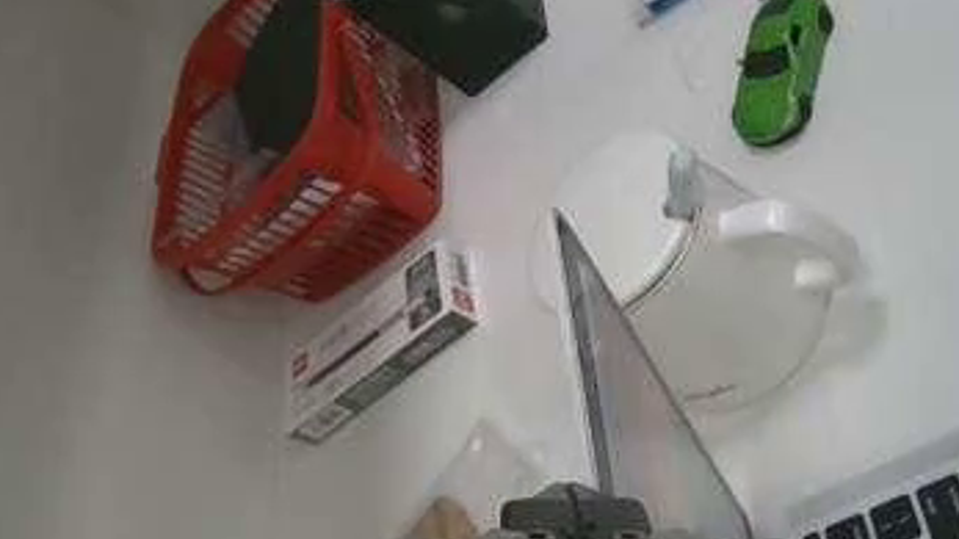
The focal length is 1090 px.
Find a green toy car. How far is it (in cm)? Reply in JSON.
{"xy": [791, 31], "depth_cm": 51.2}
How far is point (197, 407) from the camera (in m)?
0.679
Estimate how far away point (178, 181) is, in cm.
75.3
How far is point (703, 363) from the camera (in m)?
0.434
